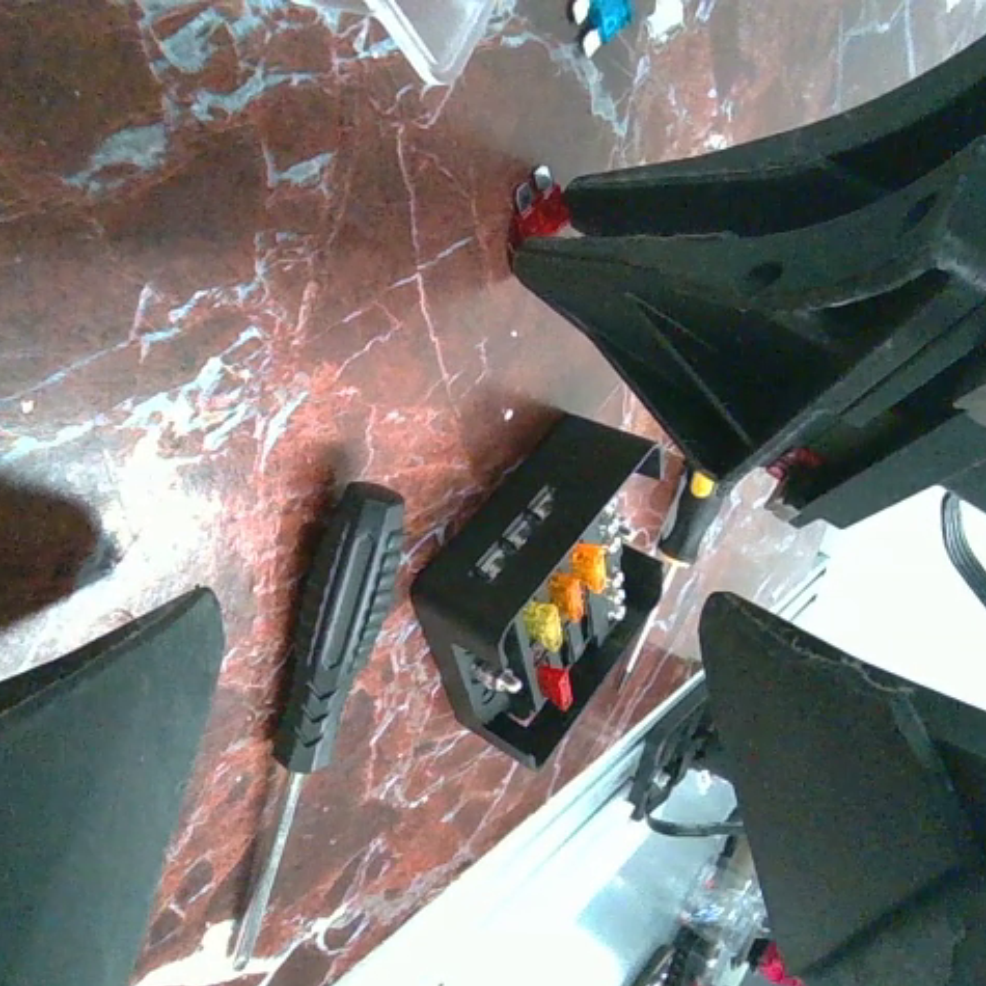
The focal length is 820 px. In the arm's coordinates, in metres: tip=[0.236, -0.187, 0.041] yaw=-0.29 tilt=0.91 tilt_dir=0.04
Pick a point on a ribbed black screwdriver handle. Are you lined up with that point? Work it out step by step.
Ribbed black screwdriver handle: pixel (358, 559)
Where the gripper would land if lowered vertically: (261, 502)
Gap right in the image ≈ 0.012 m
Gap up in the image ≈ -0.015 m
Image right, in the arm's axes = (cos(yaw), sin(yaw)) = (cos(-0.29), sin(-0.29)) = (0.958, -0.286)
Image up, in the arm's axes = (-sin(yaw), cos(yaw)) = (0.286, 0.958)
Move = gap right · image right + gap up · image up = 0.012 · (0.958, -0.286) + (-0.015) · (0.286, 0.958) = (0.007, -0.018) m
New position = tip + move = (0.236, -0.187) + (0.007, -0.018) = (0.243, -0.205) m
Distance to move = √(0.007² + (-0.018)²) = 0.019 m
Lined up (within 0.02 m)? 0.019 < 0.02, so yes
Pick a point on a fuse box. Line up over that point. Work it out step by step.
Fuse box: pixel (536, 596)
Where the gripper would land if lowered vertically: (261, 502)
Gap right in the image ≈ 0.071 m
Gap up in the image ≈ -0.061 m
Image right, in the arm's axes = (cos(yaw), sin(yaw)) = (cos(-0.29), sin(-0.29)) = (0.958, -0.286)
Image up, in the arm's axes = (-sin(yaw), cos(yaw)) = (0.286, 0.958)
Move = gap right · image right + gap up · image up = 0.071 · (0.958, -0.286) + (-0.061) · (0.286, 0.958) = (0.051, -0.079) m
New position = tip + move = (0.236, -0.187) + (0.051, -0.079) = (0.287, -0.266) m
Distance to move = √(0.051² + (-0.079)²) = 0.094 m
Lined up before moving (within 0.02 m)? 0.094 ≥ 0.02, so no
